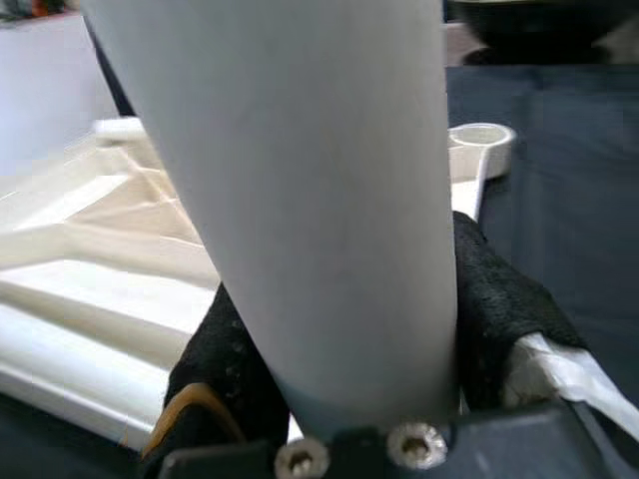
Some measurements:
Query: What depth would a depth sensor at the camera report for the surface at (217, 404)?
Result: Seen from the camera, the surface at (217, 404) lies at a depth of 2.2 inches.
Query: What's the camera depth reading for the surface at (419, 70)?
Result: The picture puts the surface at (419, 70) at a depth of 2.2 inches.
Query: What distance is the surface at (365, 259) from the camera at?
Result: The surface at (365, 259) lies at roughly 2.1 inches from the camera.
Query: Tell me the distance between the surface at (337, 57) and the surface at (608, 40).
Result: The estimated distance from the surface at (608, 40) to the surface at (337, 57) is 41.8 inches.
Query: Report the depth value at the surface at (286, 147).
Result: From where the picture was taken, the surface at (286, 147) is about 2.1 inches away.
